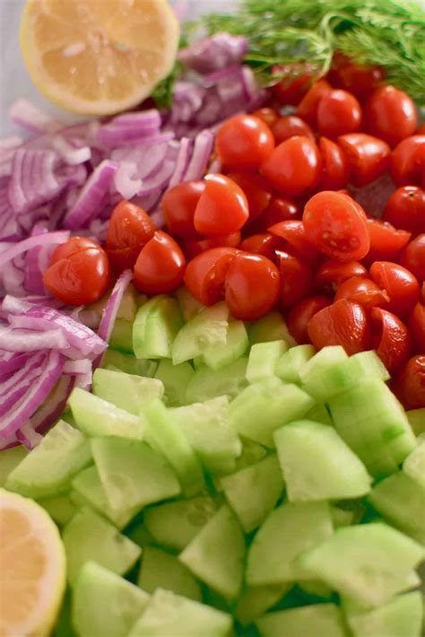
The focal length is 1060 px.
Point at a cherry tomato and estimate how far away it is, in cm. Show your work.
Position in the image: (336, 226)
Edge pixels: (312, 196), (362, 257)
Apparent size = sqrt((362 - 312)^2 + (257 - 196)^2) = 79 px
True size: about 2.4 cm
Depth = focal length * true size / apparent size = 1060 * 2.4 / 79 = 32.2 cm
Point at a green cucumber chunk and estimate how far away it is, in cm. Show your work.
Position in the image: (218, 554)
Edge pixels: (218, 510), (220, 594)
Apparent size = sqrt((220 - 218)^2 + (594 - 510)^2) = 84 px
True size: about 2.1 cm
Depth = focal length * true size / apparent size = 1060 * 2.1 / 84 = 26.5 cm
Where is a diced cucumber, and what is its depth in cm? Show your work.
Position in the image: (373, 425)
Edge pixels: (307, 363), (397, 467)
Apparent size = sqrt((397 - 307)^2 + (467 - 363)^2) = 138 px
True size: about 3.6 cm
Depth = focal length * true size / apparent size = 1060 * 3.6 / 138 = 27.7 cm
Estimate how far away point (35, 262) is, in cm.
35.3
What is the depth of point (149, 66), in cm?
39.0
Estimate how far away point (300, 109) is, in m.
0.39
